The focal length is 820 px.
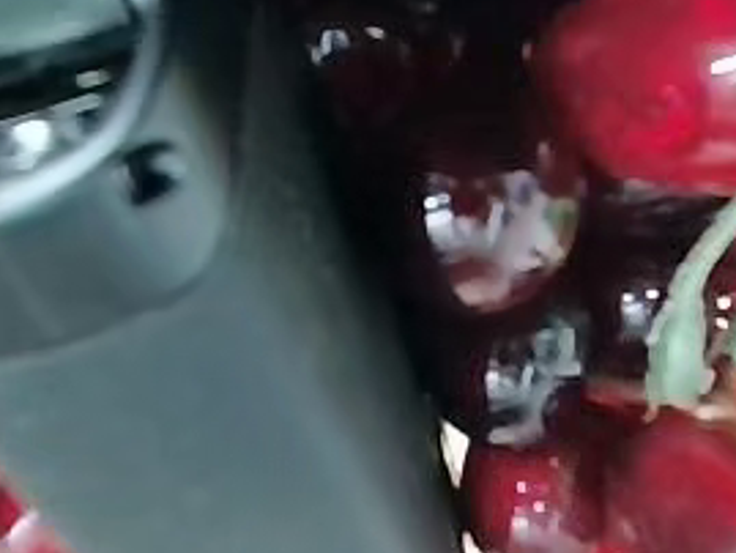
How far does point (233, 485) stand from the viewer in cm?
6.6

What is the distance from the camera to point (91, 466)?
0.205 feet

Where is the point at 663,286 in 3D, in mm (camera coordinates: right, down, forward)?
(33, 1, 91)

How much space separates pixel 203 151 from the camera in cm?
5.2

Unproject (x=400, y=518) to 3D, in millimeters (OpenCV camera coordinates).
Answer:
(3, 23, 80)

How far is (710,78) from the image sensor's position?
0.06 meters

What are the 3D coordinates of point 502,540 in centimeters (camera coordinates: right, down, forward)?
(1.4, 2.9, 9.0)

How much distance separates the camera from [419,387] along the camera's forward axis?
3.46 inches

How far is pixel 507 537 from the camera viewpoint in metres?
0.09

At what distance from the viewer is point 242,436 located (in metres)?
0.06

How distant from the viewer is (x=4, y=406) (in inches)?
2.29

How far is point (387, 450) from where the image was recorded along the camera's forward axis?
7.5 cm
